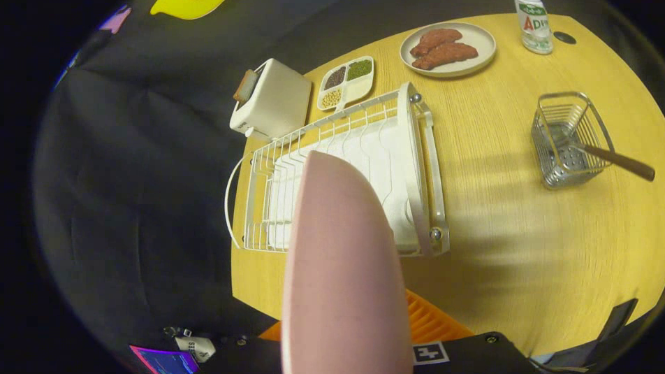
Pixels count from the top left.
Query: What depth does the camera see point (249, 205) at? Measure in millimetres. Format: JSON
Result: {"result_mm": 475}
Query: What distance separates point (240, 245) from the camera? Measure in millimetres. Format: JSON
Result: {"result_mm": 611}
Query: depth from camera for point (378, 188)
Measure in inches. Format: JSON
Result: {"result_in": 14.4}
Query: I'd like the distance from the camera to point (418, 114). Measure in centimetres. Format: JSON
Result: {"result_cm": 34.1}
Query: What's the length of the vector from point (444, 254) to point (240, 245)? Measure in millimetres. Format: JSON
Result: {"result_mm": 548}
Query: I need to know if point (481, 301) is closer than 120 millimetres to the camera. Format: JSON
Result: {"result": false}
